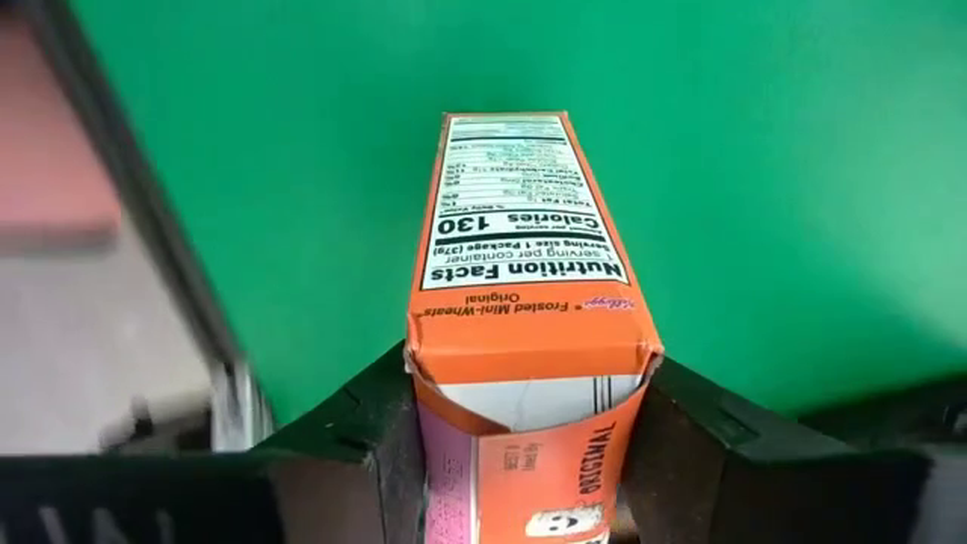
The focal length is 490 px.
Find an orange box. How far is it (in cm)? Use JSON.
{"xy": [535, 345], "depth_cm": 6.5}
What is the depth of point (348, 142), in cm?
20.7
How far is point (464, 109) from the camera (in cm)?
20.4
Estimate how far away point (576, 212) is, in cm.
9.1
